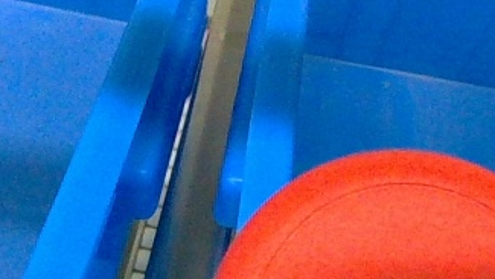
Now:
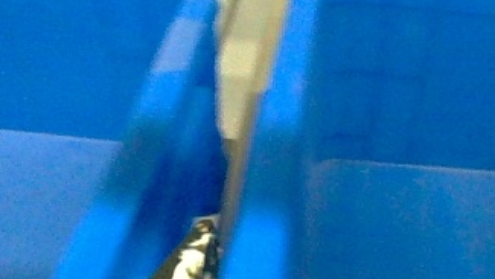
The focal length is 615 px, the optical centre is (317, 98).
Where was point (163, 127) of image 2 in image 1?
[167, 21]
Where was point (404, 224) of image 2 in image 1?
[368, 125]
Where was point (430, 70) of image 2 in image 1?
out of view
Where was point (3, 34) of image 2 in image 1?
out of view
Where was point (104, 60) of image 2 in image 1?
out of view
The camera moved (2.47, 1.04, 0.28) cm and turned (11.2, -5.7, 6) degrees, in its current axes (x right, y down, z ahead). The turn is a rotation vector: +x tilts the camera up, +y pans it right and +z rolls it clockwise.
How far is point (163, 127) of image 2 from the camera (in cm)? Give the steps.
Same point in image 1: (167, 21)
Lens distortion: small
Without the rotation = (167, 21) rotated by (-11.2, 5.7, -6) degrees = (230, 154)
Disparity in x = 230 - 163 = 67 px
Pixels from centre = 230 - 317 = -87 px
Depth = (focal length · move right - pixels from centre · move ahead) / disparity = (615 · 2.47 - (-87) · 0.28) / 67 = (1519.05 - (-24.36)) / 67 = 1543.41 / 67 = 23.0 cm
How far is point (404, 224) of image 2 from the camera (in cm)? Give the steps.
Same point in image 1: (368, 125)
Lens distortion: small
Without the rotation = (368, 125) rotated by (-11.2, 5.7, -6) degrees = (442, 240)
Disparity in x = 442 - 404 = 38 px
Pixels from centre = 442 - 317 = 125 px
Depth = (focal length · move right - pixels from centre · move ahead) / disparity = (615 · 2.47 - 125 · 0.28) / 38 = (1519.05 - 35) / 38 = 1484.05 / 38 = 39.1 cm
